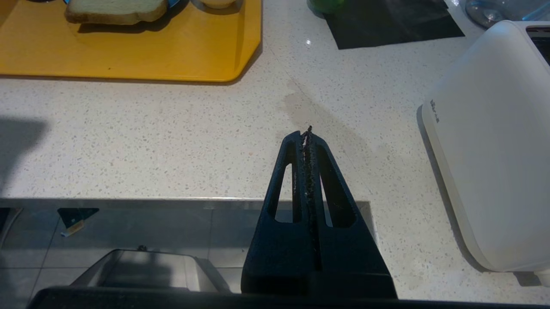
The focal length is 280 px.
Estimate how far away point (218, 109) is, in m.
0.39
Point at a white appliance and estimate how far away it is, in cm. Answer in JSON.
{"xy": [486, 107], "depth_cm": 27.7}
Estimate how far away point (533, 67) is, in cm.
23.7
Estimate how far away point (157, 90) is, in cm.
39.2
